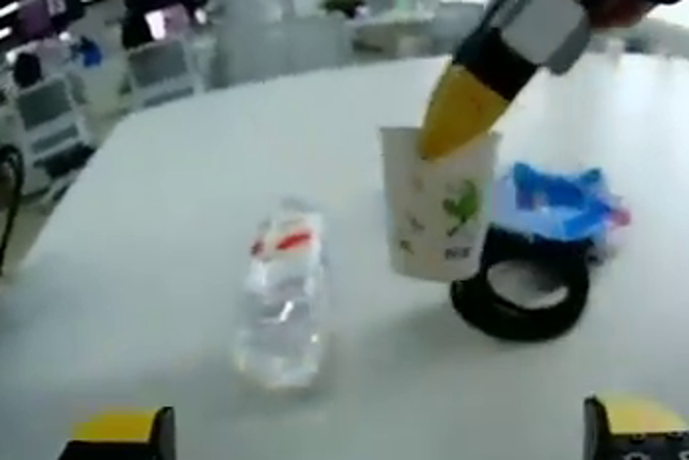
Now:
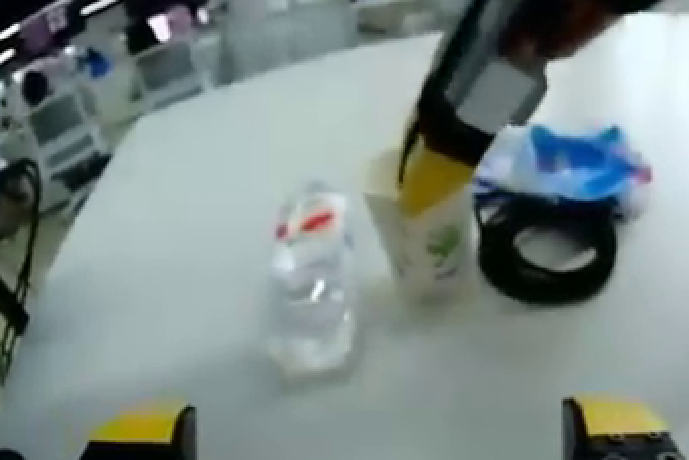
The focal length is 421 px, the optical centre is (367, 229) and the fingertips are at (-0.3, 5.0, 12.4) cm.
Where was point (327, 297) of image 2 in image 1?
[297, 318]
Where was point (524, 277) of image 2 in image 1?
[495, 312]
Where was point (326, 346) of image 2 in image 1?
[294, 364]
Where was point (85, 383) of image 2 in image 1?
[52, 376]
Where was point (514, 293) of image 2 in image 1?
[484, 327]
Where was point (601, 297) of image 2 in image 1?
[570, 336]
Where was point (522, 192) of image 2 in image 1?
[500, 226]
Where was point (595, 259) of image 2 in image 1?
[566, 298]
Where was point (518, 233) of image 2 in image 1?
[492, 267]
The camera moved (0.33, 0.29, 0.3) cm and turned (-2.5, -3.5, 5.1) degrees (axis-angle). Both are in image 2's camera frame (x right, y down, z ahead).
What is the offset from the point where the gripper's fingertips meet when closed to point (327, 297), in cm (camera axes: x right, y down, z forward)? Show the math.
Match in image 1: (297, 318)
Lens distortion: small
With the camera's turn undone = (297, 318) rotated by (2.5, 3.5, -5.1) degrees = (331, 303)
Parallax in y = 303 - 297 = 6 px, too small to triangulate
Estimated depth ≈ 26.1 cm
Right of the camera = (x - centre x) · depth / focal length = (327 - 367) · 26.1 / 421 = -2.5 cm
Down from the camera = (y - centre y) · depth / focal length = (297 - 229) · 26.1 / 421 = 4.2 cm
Offset = (right, down, depth) - fingertips = (-2.5, 4.2, 26.1) - (-0.3, 5.0, 12.4) = (-2.2, -0.8, 13.7) cm
Between the fingers? no
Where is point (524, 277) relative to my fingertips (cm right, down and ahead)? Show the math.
Match in image 1: (495, 312)
Lens distortion: small
With the camera's turn undone = (495, 312) rotated by (2.5, 3.5, -5.1) degrees = (529, 282)
Parallax in x = 529 - 524 = 5 px, too small to triangulate
Estimated depth ≈ 25.4 cm
Right of the camera ≈ 10.0 cm
Down from the camera ≈ 3.1 cm
Offset = (right, down, depth) - fingertips = (10.0, 3.1, 25.4) - (-0.3, 5.0, 12.4) = (10.3, -1.9, 13.0) cm
Between the fingers? no
